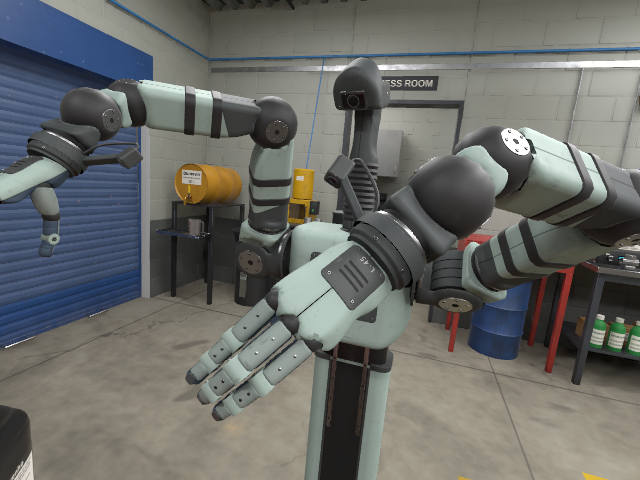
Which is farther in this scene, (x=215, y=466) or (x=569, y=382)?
(x=569, y=382)

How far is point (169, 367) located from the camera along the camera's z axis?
2.253m

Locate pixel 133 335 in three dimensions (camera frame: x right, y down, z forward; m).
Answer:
(-1.466, 0.751, 2.637)

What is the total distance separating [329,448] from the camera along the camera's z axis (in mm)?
944

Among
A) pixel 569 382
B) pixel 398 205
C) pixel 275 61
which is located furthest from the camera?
pixel 275 61

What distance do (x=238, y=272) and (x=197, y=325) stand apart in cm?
69.5

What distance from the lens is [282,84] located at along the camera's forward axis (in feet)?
11.679

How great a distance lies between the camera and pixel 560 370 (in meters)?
2.671

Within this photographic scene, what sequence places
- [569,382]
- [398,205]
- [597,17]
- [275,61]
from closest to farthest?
1. [398,205]
2. [569,382]
3. [597,17]
4. [275,61]

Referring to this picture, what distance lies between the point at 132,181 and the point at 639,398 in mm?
4465

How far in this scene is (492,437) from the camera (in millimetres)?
1859

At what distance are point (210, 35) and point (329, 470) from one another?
422.6cm

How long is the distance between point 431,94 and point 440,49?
0.391 m

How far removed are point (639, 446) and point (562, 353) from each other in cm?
115.6

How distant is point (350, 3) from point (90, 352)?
372.8 centimetres

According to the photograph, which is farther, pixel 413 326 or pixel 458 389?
pixel 413 326

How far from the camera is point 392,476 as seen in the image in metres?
1.550

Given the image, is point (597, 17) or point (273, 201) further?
point (597, 17)

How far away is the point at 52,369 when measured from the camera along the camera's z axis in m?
2.122

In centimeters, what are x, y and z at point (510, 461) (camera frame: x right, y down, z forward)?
(96.5, 112.2, 170.0)

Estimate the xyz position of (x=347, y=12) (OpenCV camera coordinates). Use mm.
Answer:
(268, -2216, 3268)

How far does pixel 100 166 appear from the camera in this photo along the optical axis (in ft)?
9.424

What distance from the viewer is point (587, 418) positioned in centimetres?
209.7
